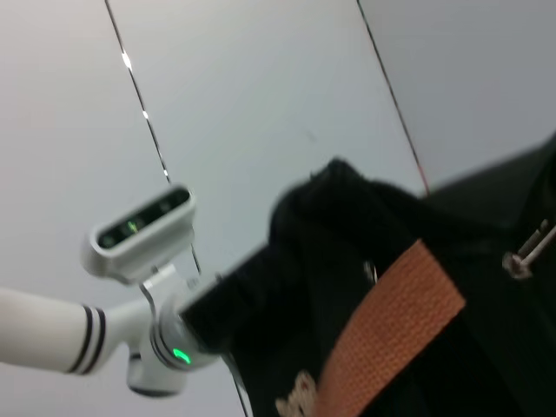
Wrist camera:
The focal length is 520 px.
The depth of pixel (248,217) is 801 millimeters.
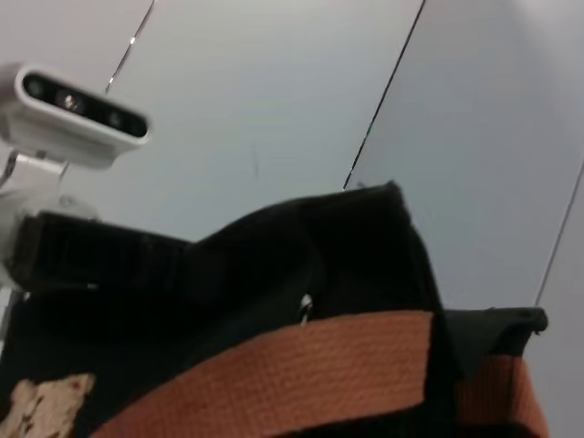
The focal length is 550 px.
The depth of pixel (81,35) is 695 millimeters.
